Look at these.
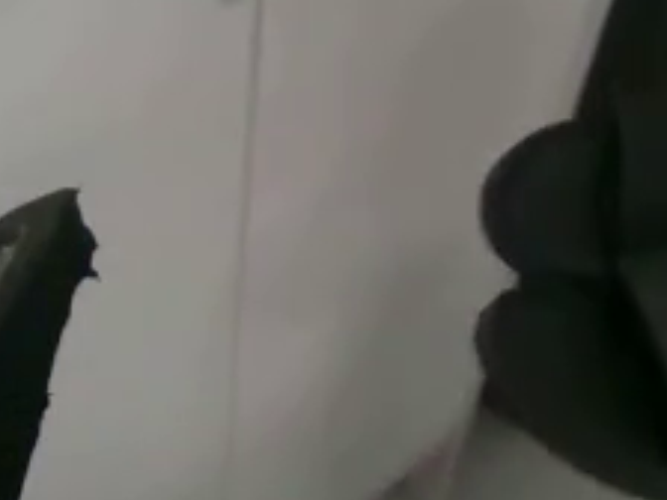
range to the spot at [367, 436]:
49.0cm
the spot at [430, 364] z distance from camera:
50.9cm
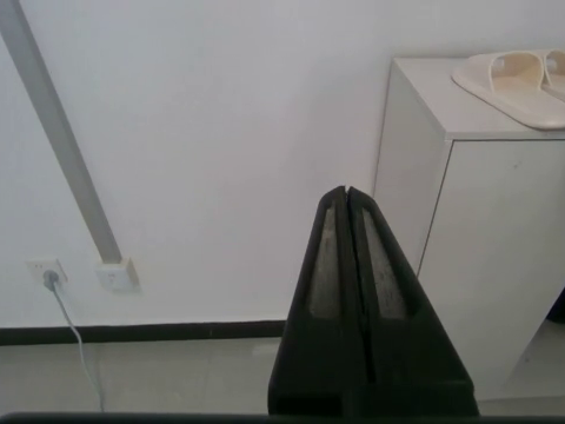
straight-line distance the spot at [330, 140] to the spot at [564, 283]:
41.1cm
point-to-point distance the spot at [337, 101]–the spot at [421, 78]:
15.4cm
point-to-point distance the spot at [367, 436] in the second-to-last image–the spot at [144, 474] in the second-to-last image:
16.7cm
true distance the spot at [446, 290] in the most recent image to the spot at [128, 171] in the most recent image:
53.9cm
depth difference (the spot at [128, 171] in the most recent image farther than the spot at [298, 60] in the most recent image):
9.8cm
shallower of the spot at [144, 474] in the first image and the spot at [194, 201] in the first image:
the spot at [194, 201] in the first image
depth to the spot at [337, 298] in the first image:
39.3cm
